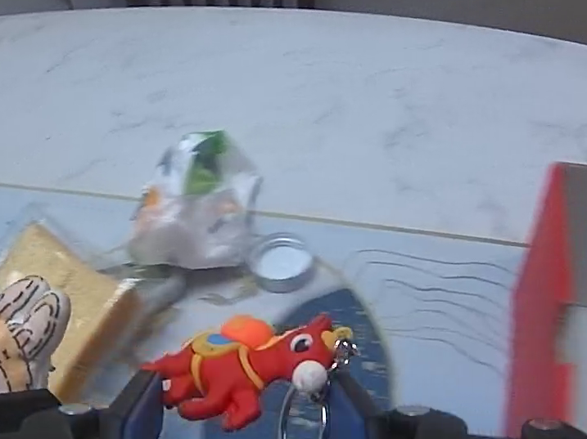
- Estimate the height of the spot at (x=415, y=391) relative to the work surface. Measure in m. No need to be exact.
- 0.00 m
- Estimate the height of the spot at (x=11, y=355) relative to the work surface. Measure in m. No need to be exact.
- 0.15 m
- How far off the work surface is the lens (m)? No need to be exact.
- 0.30 m
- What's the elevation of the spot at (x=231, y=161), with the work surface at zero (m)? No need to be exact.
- 0.02 m
